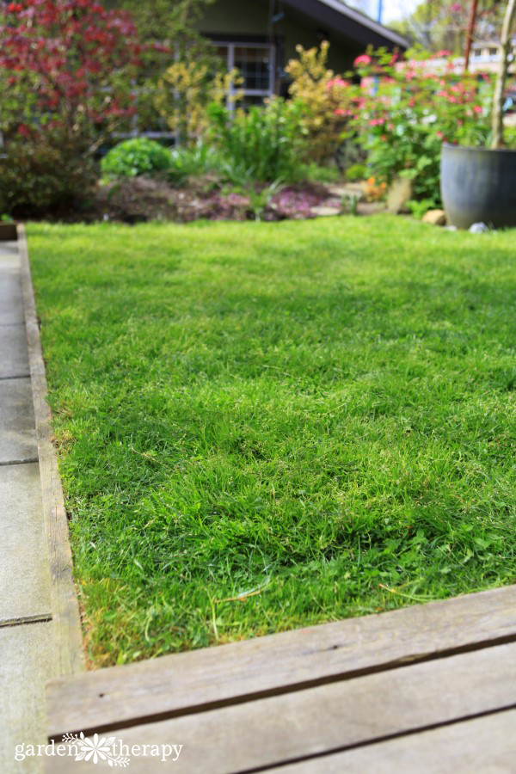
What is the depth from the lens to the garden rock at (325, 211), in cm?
831.6
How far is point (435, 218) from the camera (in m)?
7.55
